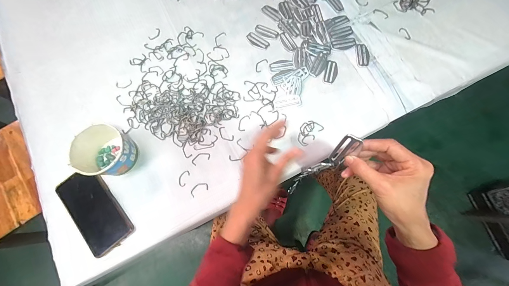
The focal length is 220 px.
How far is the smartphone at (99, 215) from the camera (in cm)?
42.6
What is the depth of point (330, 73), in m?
0.500
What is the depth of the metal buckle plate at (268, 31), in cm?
52.5
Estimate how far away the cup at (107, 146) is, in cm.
42.0
